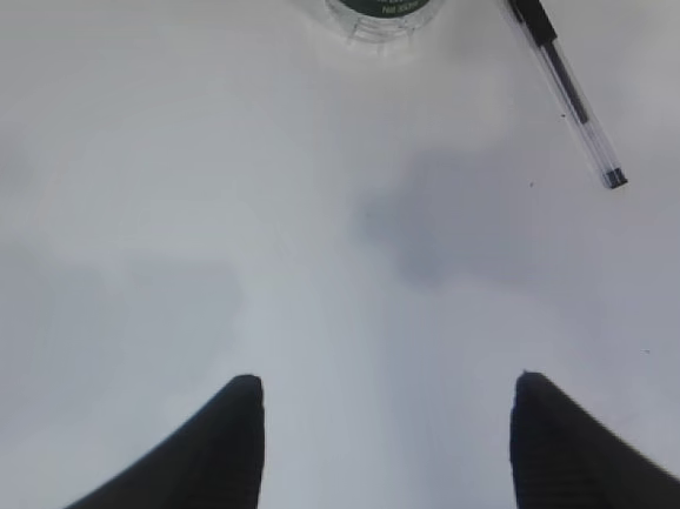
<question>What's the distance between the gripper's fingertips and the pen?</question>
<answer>9.1 inches</answer>
